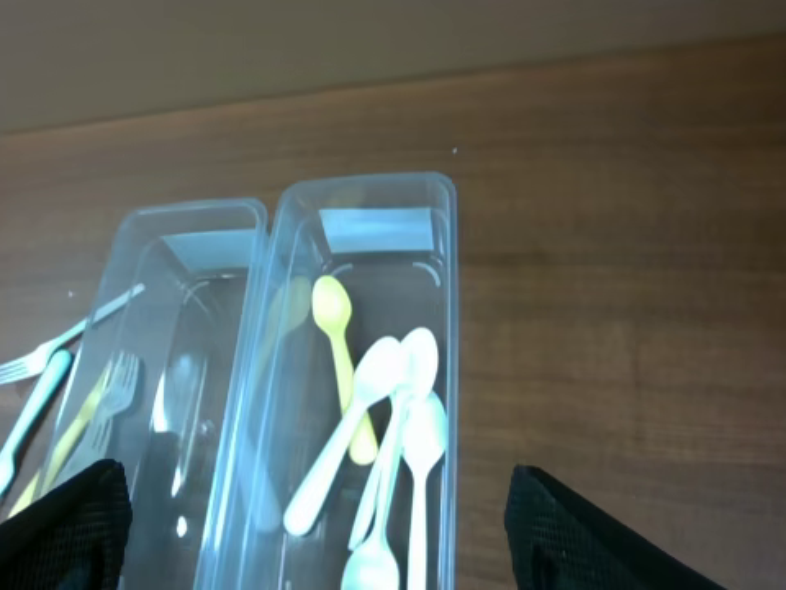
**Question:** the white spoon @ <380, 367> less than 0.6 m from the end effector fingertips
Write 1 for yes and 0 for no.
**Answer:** 1

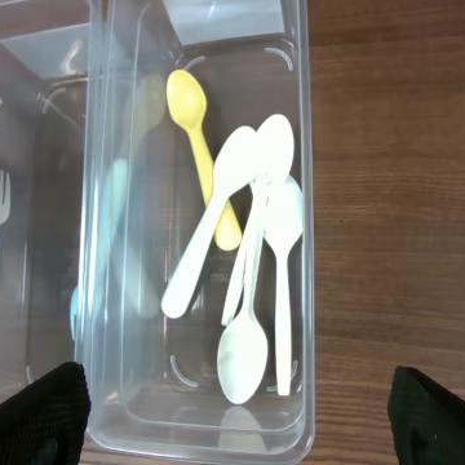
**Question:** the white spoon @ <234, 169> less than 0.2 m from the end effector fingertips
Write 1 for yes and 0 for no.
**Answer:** 0

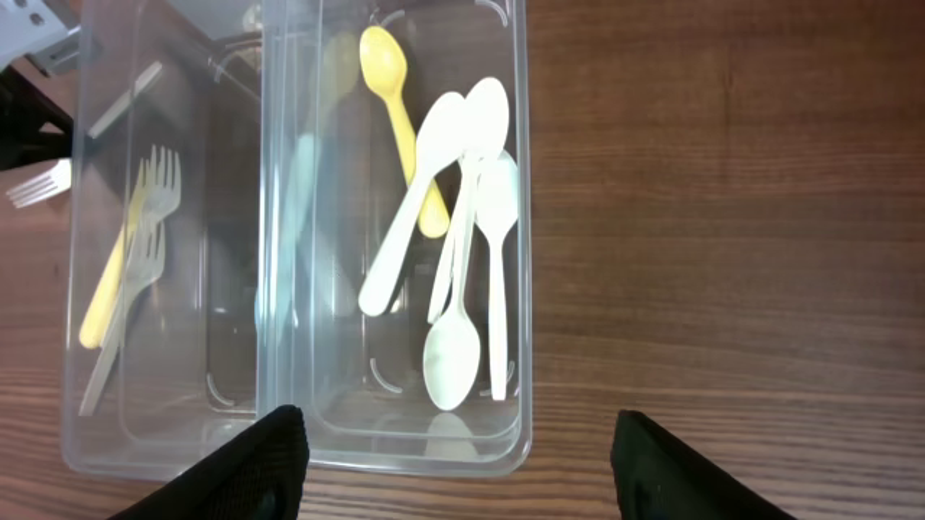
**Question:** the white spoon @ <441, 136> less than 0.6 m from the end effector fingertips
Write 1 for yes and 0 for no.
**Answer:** 1

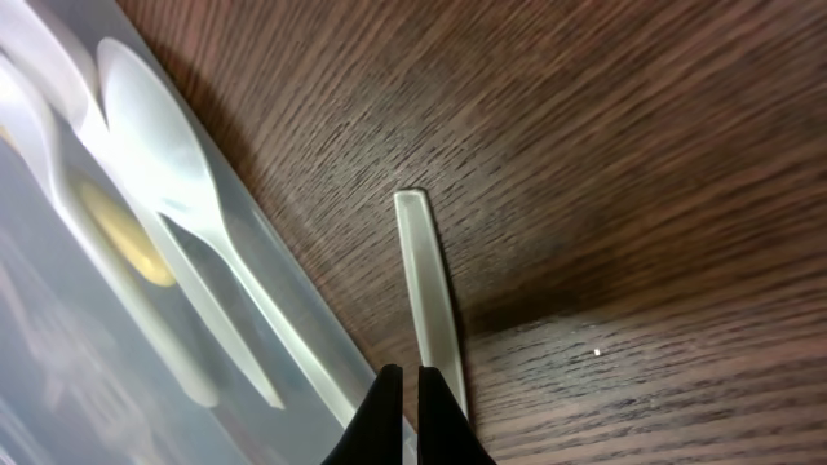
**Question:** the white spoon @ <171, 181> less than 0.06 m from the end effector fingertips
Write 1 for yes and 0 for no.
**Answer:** 0

